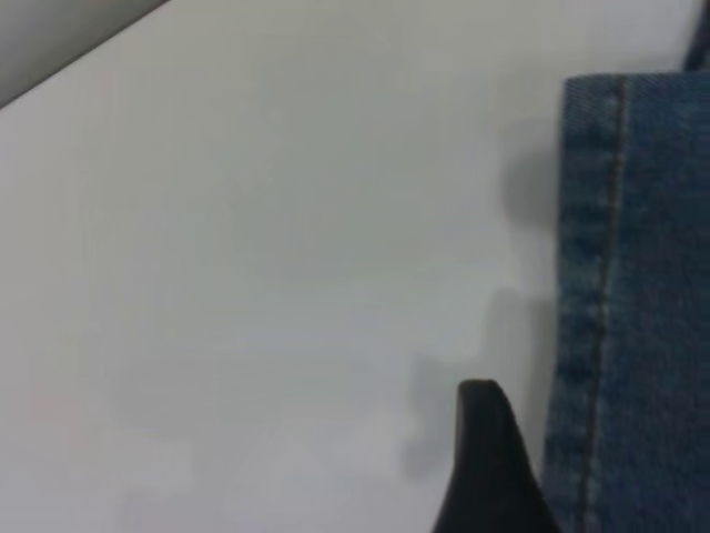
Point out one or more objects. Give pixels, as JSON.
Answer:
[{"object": "stitched leg hem", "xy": [632, 312]}]

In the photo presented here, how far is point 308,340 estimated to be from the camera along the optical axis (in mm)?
232

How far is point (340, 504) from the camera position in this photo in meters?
0.230

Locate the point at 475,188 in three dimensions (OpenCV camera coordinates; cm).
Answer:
(3.6, -2.7, 21.7)

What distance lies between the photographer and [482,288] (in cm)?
21.7

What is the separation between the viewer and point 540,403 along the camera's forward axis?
0.212 m

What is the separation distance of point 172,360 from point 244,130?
0.290ft

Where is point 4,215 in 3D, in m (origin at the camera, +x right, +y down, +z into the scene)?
(-0.148, -0.024, 0.284)

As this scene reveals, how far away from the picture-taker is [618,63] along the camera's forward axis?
0.692 feet

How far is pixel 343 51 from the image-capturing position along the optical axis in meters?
0.238

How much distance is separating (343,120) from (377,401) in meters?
0.096

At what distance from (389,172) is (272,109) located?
5.2 centimetres

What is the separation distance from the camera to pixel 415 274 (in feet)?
0.726

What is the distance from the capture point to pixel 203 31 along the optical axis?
25.9 centimetres

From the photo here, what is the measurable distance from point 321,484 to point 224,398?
0.046 meters
